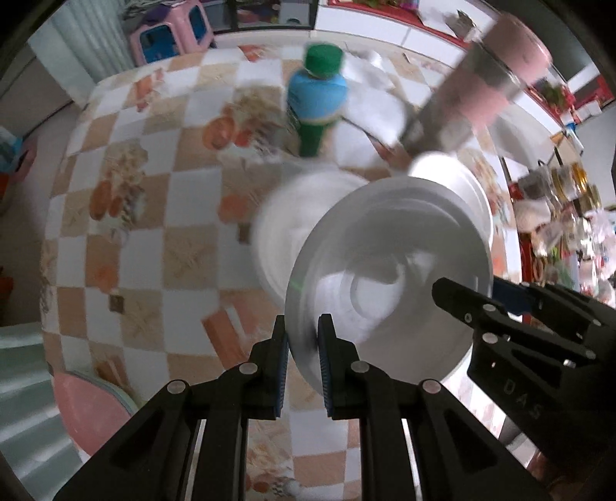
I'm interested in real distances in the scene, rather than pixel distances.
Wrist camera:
| the spot at (268,135) distance from the spot at (198,98) | 4.7 in. |
| which nearer the spot at (485,275) vs the spot at (158,190) | The spot at (485,275). |
| estimated depth of the spot at (306,437) | 8.0 in. |
| the spot at (198,98) distance from viewpoint | 9.1 in. |
| nearer of the spot at (324,340) and the spot at (148,202) | The spot at (324,340). |
